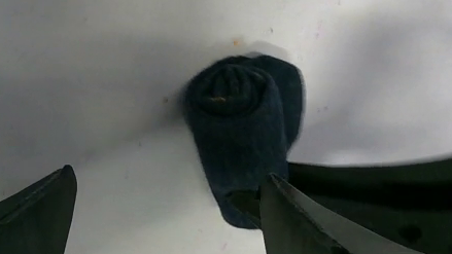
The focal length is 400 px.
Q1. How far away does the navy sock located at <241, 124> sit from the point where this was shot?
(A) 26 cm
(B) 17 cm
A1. B

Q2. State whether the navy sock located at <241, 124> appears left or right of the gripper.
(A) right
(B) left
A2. A

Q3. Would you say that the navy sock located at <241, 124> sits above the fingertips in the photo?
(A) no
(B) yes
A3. B

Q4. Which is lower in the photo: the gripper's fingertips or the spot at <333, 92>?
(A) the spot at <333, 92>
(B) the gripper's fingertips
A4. B

